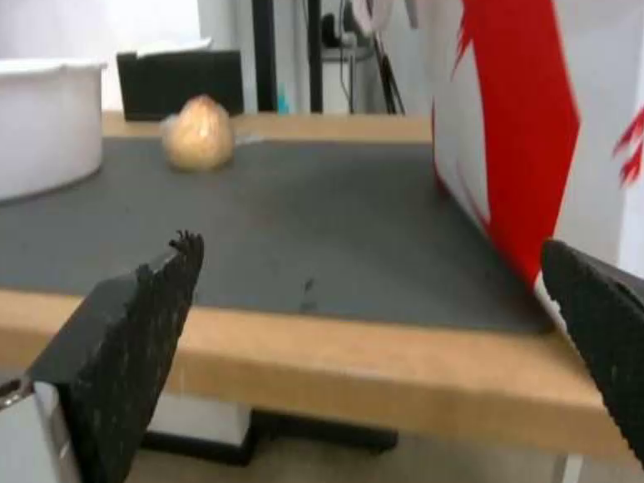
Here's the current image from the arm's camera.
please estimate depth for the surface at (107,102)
95.3 centimeters
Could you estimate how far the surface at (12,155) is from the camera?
39.9 centimeters
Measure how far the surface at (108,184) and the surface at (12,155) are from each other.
9.8 centimeters
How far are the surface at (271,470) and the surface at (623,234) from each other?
115.6 centimeters
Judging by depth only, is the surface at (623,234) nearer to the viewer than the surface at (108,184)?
yes
